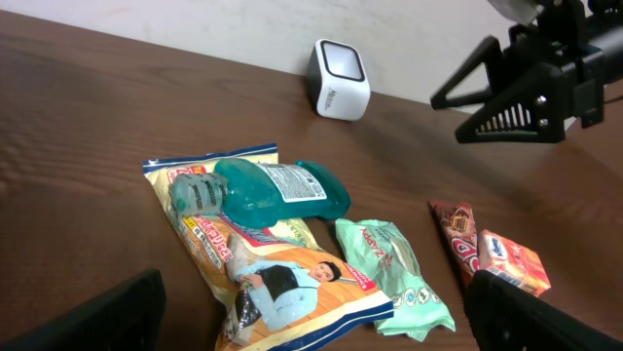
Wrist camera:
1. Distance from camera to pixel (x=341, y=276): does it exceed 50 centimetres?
no
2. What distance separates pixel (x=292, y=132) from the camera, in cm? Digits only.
45.7
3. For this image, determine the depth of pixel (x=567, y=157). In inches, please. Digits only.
30.6
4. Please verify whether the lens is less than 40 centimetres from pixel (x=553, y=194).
no
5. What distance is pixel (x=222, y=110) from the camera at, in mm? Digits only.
440
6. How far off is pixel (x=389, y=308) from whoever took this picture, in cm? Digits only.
23.2
